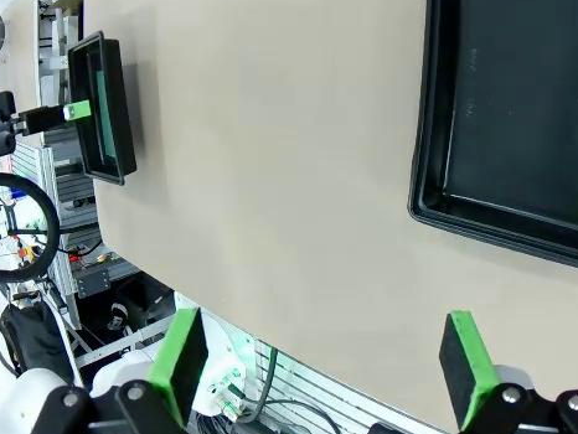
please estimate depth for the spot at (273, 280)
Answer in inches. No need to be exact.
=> 18 in from the camera.
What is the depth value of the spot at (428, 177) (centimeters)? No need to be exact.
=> Close to 27 cm.
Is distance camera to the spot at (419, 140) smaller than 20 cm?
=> nope
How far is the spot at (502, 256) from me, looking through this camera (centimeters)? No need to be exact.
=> 27 cm or so.
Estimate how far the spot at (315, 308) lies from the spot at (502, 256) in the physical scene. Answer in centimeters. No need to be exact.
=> I'd say 19 cm.
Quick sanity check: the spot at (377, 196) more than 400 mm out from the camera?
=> nope
